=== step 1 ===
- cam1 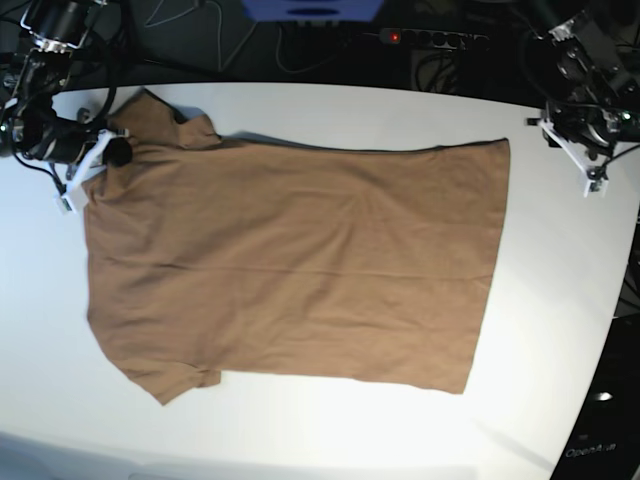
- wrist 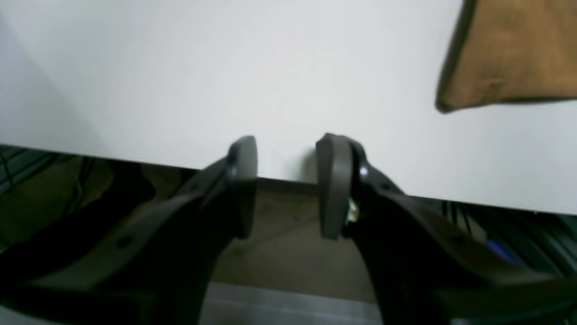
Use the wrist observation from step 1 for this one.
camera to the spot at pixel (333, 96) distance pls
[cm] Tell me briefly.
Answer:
12.4 centimeters or so.
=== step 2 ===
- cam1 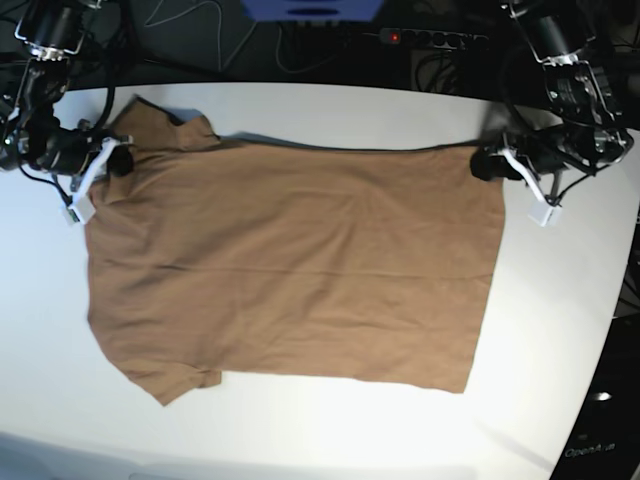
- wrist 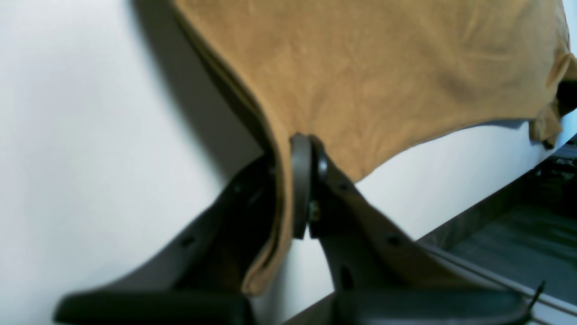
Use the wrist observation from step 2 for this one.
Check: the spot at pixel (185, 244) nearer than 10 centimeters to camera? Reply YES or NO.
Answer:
YES
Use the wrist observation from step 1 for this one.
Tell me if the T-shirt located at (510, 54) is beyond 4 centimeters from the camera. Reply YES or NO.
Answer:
YES
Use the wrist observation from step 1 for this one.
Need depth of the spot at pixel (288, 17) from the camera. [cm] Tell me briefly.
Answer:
Roughly 11.0 centimeters.
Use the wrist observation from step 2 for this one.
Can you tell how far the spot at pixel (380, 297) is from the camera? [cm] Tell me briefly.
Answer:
Estimated at 4.0 centimeters.
